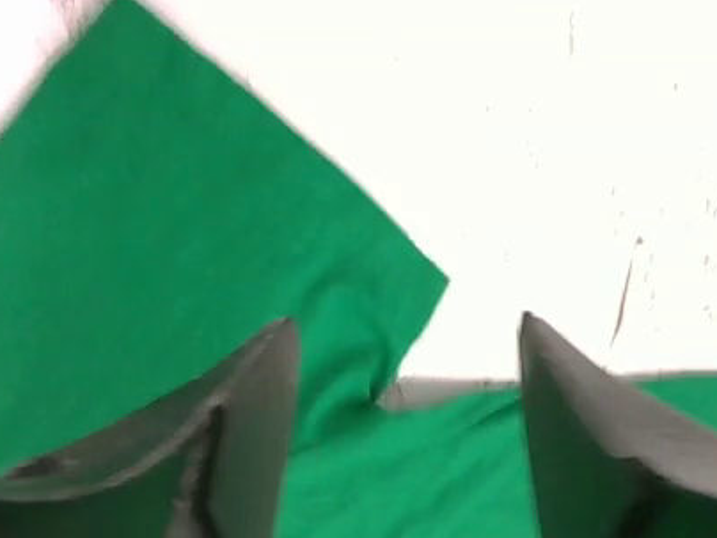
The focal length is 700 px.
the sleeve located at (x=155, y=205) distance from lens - 23.5 cm.
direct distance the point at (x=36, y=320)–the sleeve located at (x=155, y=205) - 5.1 cm.
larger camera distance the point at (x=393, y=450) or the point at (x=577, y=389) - The point at (x=393, y=450).
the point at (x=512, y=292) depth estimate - 32.5 cm.
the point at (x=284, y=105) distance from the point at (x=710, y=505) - 21.7 cm.
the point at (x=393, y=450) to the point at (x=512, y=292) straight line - 9.1 cm.
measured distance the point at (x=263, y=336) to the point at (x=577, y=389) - 5.8 cm.
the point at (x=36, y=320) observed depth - 22.7 cm.
